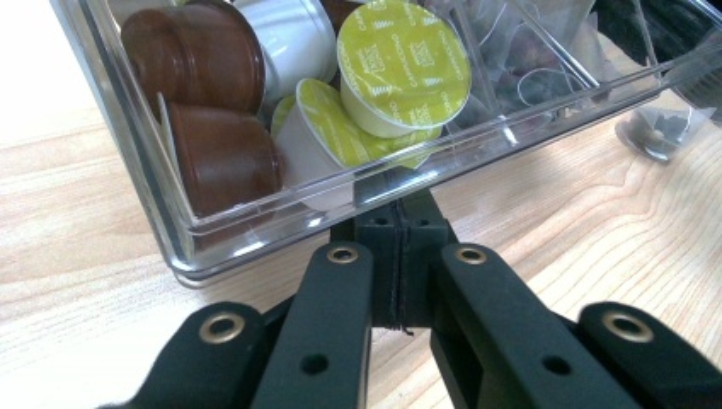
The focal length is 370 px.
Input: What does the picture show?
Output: A dark gripper is at the edge of a clear container filled with drink capsules and small packets on a wood-grain surface.
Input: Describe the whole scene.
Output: A dark gripper reaches toward a clear container on a light wood-grain surface. The container holds brown and white capsules, some with green lids, and another section holds small clear packets. A small clear packet with dark contents also lies on the surface to the right.
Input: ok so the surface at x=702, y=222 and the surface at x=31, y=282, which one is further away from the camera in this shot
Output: the surface at x=702, y=222
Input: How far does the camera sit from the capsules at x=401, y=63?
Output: 13.5 cm
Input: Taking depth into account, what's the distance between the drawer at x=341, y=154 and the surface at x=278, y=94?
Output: 5.3 cm
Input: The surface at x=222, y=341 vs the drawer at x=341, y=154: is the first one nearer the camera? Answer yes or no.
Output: yes
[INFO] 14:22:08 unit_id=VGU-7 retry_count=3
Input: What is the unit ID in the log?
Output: VGU-7
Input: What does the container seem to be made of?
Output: It seems to be made of clear plastic.
